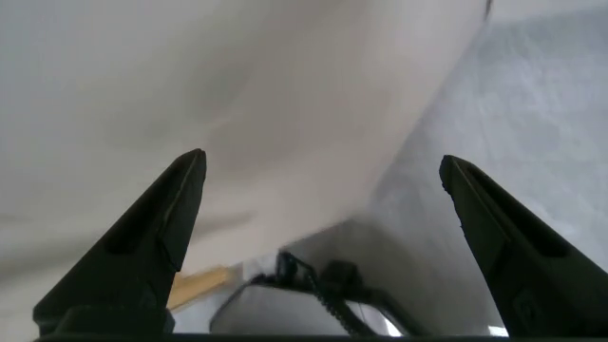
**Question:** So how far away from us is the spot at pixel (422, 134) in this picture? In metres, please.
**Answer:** 0.644

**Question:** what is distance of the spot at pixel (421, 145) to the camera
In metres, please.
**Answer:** 0.645

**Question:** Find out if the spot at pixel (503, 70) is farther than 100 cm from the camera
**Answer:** No

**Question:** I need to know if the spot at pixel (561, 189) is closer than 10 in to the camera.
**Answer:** No

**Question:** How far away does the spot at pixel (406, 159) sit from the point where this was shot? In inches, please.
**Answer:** 25.9

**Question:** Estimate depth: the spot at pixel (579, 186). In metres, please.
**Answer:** 0.540

